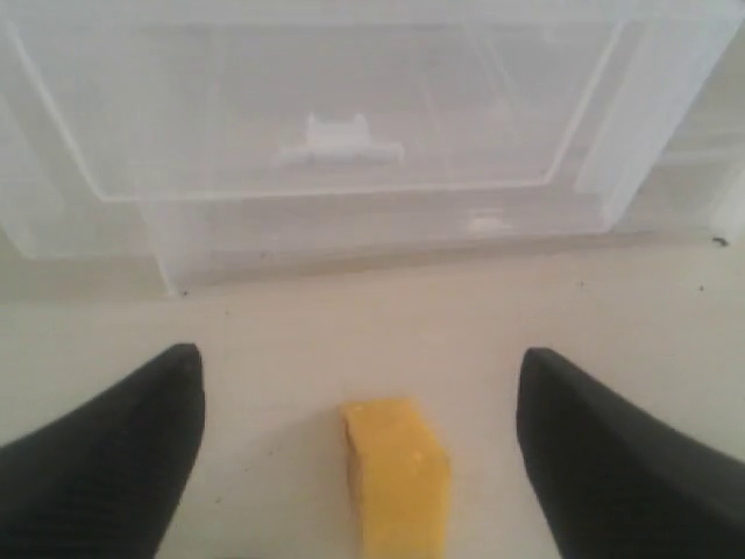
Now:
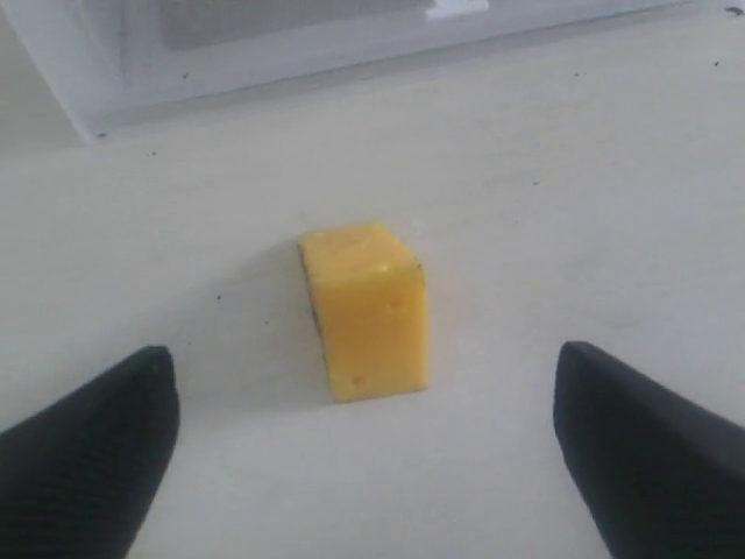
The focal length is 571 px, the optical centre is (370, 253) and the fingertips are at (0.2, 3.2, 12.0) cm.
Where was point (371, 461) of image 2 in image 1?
out of view
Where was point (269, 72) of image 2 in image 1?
[327, 254]
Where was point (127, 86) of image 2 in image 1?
[212, 256]
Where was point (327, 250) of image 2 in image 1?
[368, 428]
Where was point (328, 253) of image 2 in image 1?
[369, 431]
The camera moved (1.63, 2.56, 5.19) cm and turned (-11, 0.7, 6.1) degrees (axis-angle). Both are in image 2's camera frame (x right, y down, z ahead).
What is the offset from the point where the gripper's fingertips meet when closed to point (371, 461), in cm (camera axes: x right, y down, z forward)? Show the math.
In image 1: out of view, so can't triangulate
Estimated depth ~ 17.6 cm
Right of the camera = (x - centre x) * depth / focal length = (371 - 370) * 17.6 / 571 = 0.0 cm
Down from the camera = (y - centre y) * depth / focal length = (461 - 253) * 17.6 / 571 = 6.4 cm
Offset = (right, down, depth) - fingertips = (0.0, 6.4, 17.6) - (0.2, 3.2, 12.0) = (-0.2, 3.2, 5.6) cm
Would closing now pinch that exact spot? no
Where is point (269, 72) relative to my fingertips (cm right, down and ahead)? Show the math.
In image 1: (327, 254)
Lens distortion: small
Corrected for the turn = (327, 254) rotated by (11, -0.7, -6.1) degrees = (314, 148)
Disparity in y = 148 - 72 = 76 px
Pixels from centre = 148 - 253 = -105 px
Depth = (focal length * move down - pixels from centre * move ahead) / disparity = (571 * 2.56 - (-105) * 5.19) / 76 = (1461.76 - (-544.95)) / 76 = 2006.71 / 76 = 26.4 cm
Right of the camera = (x - centre x) * depth / focal length = (269 - 370) * 26.4 / 571 = -4.7 cm
Down from the camera = (y - centre y) * depth / focal length = (72 - 253) * 26.4 / 571 = -8.4 cm
Offset = (right, down, depth) - fingertips = (-4.7, -8.4, 26.4) - (0.2, 3.2, 12.0) = (-4.9, -11.6, 14.4) cm
Would closing now pinch that exact spot? no
